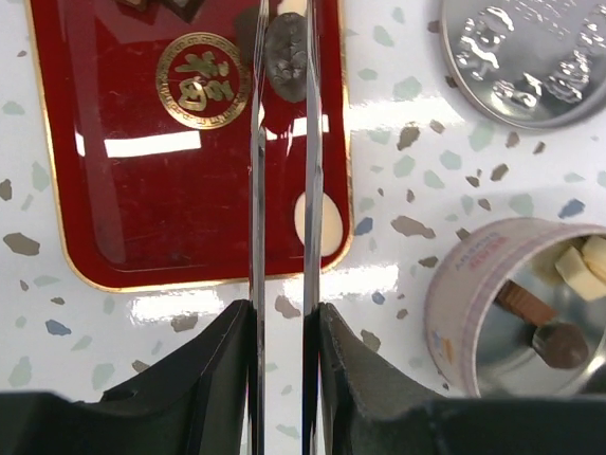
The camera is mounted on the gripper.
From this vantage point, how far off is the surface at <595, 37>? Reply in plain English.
Measured from the camera, the surface at <595, 37> is 26.7 cm away.
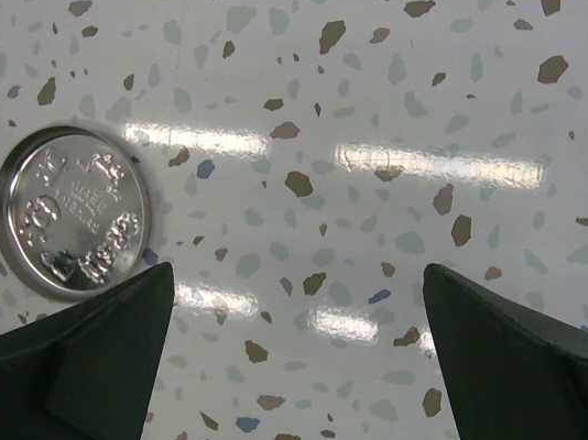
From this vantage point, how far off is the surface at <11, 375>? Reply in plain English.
Measured from the camera, the surface at <11, 375> is 6.7 cm away.
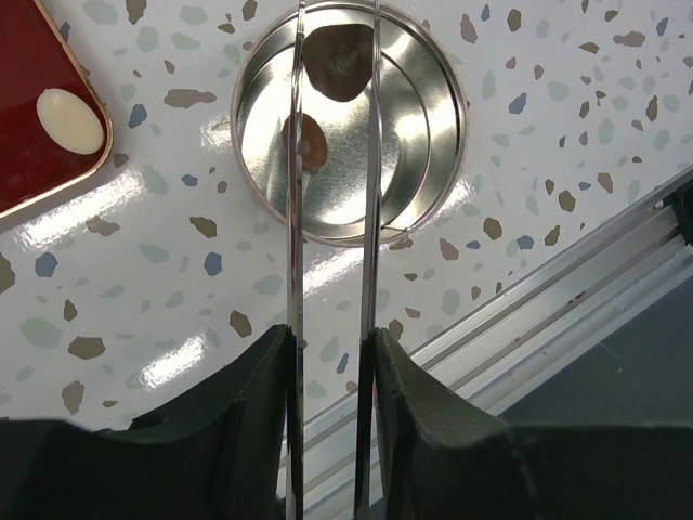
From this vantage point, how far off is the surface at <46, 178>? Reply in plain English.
Measured from the camera, the surface at <46, 178> is 25.1 cm away.
